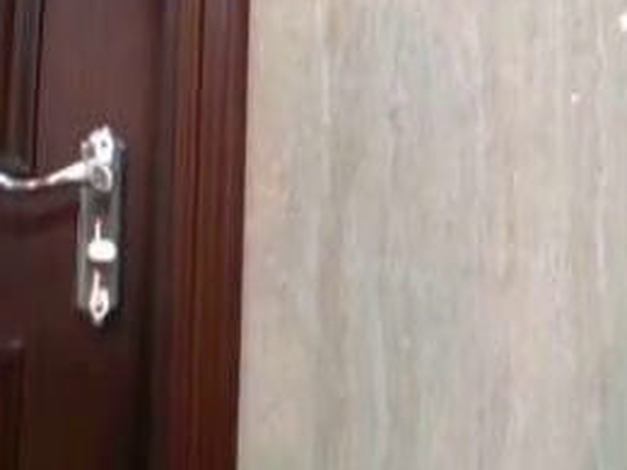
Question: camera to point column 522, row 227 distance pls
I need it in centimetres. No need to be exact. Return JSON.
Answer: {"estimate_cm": 78}

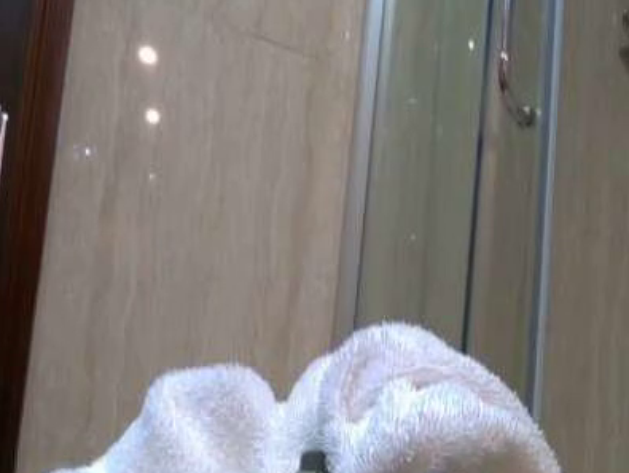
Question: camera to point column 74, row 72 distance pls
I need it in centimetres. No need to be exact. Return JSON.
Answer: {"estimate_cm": 88}

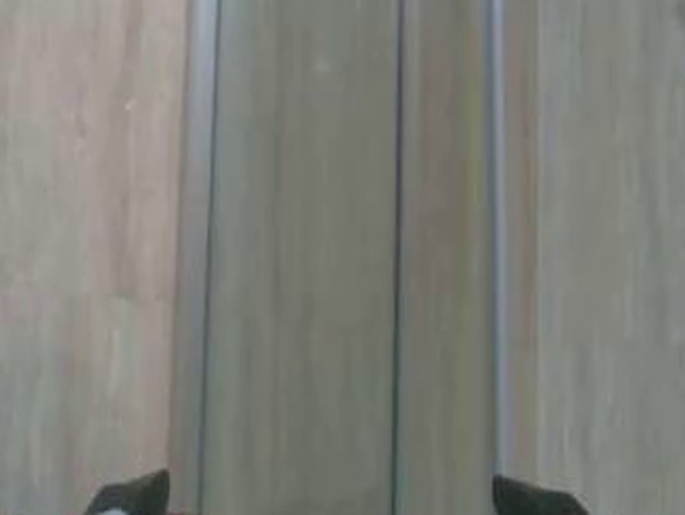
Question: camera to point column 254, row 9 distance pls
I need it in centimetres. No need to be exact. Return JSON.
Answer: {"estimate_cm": 88}

